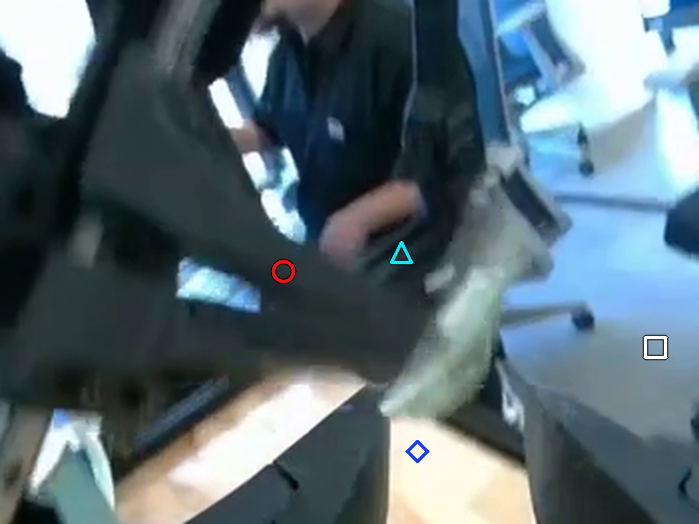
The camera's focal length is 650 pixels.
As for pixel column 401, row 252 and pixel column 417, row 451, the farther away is pixel column 401, row 252.
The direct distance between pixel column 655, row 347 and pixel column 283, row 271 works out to 1.821 m.
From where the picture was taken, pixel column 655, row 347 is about 1.720 m away.
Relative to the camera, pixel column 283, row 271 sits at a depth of 0.130 m.
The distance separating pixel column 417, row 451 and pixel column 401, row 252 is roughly 0.317 m.
